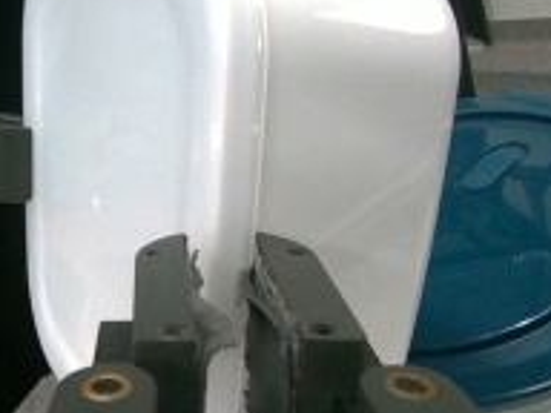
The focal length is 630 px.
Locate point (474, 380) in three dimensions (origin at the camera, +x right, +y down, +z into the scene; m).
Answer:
(0.056, 0.050, 0.186)

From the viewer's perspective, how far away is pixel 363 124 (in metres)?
0.137

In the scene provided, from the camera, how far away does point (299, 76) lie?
117 mm

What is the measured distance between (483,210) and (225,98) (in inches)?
6.08

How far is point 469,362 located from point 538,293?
0.030m

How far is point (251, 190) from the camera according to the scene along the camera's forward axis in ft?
0.346

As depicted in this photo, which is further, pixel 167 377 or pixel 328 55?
pixel 328 55

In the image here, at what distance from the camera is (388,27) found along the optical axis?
138 mm

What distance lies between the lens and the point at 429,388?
0.072 meters

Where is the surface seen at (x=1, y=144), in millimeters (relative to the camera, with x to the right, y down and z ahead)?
(-82, -19, 177)

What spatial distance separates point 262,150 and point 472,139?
16.5cm

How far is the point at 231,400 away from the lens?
10.9 centimetres

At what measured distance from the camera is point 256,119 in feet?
0.345

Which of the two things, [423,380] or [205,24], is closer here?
[423,380]

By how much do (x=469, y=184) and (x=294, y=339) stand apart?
17.8 cm

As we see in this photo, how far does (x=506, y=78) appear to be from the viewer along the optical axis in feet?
6.405

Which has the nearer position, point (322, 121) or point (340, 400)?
point (340, 400)

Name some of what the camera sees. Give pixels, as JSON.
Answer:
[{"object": "tub", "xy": [193, 124]}]
